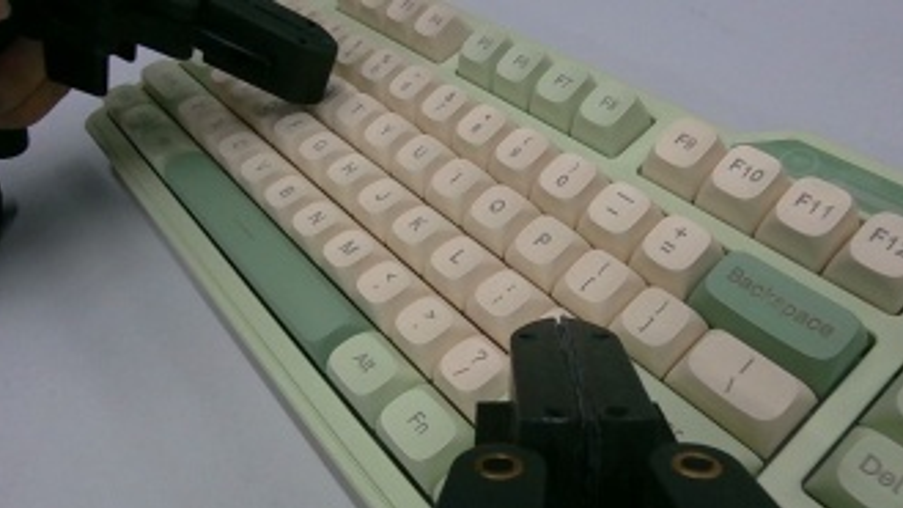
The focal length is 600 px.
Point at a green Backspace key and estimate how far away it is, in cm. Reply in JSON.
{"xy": [775, 322], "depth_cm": 13.0}
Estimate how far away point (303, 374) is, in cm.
15.7
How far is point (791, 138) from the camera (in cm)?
16.5
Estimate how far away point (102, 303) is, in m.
0.221
